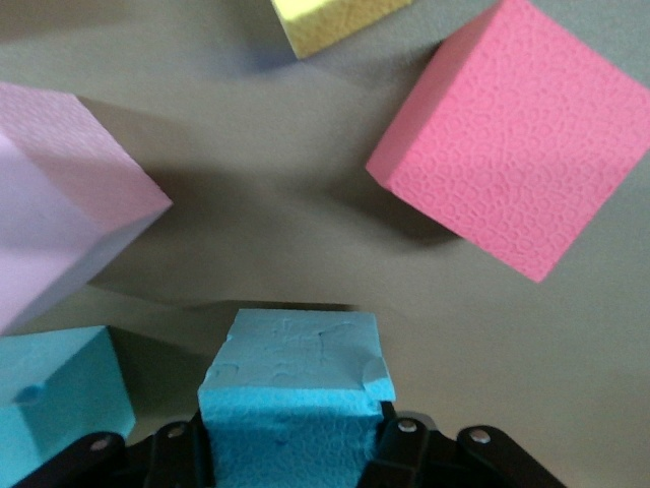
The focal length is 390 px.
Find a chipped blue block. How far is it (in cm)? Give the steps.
Pixel: (297, 385)
Edges: (199, 398), (394, 398)
Span in pixels = 394 − 199 = 195 px
True span ≈ 5.9 cm
Distance = focal length × true span ÷ span in pixels = 390 × 5.9 ÷ 195 = 11.8 cm
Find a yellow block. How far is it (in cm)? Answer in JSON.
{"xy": [315, 24], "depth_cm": 11.6}
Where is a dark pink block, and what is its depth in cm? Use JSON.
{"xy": [520, 129], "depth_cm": 10.9}
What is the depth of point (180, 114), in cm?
16.5
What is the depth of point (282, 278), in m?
0.19
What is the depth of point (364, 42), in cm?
15.7
